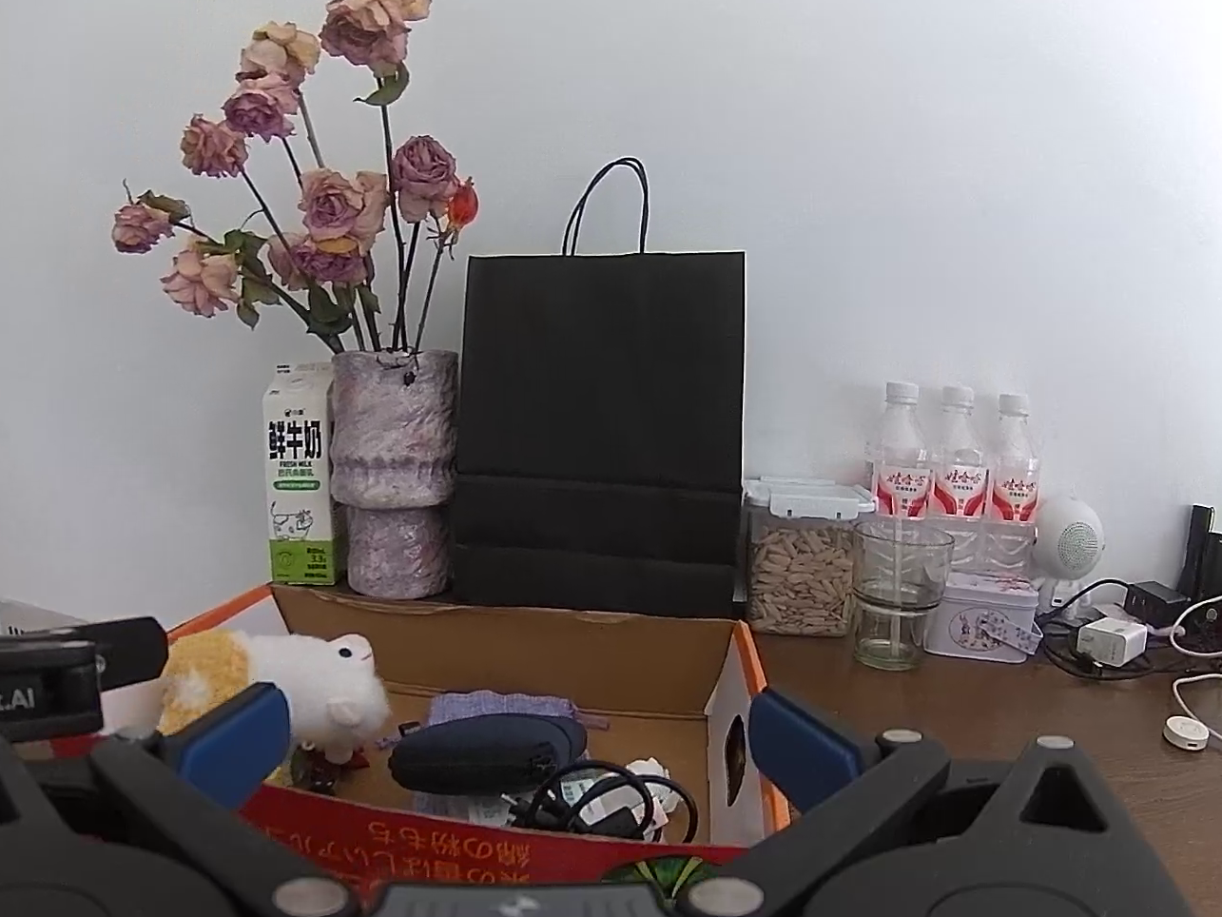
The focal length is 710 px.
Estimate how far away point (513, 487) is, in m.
0.630
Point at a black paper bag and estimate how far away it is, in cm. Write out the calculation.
Pixel: (602, 417)
Opposite edges: (462, 375), (742, 392)
Size in the image = √((742 - 462)² + (392 - 375)²) = 281 px
Real size ≈ 24.6 cm
Distance from the camera = focal length · real size / size in the image = 710 · 24.6 / 281 = 62.2 cm
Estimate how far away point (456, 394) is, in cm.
68.6
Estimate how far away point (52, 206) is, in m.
0.863
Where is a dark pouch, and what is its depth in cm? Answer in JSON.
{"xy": [478, 756], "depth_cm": 27.0}
